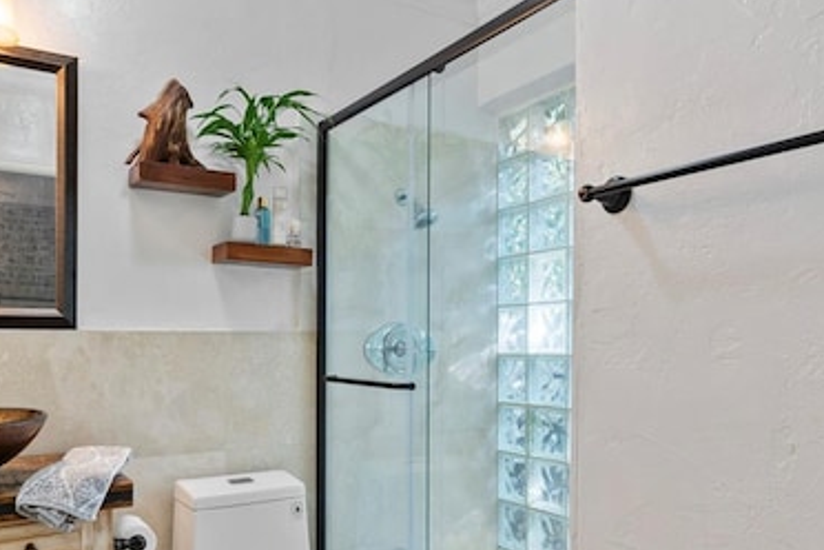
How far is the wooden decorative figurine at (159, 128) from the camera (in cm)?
201.2
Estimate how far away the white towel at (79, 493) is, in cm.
146.7
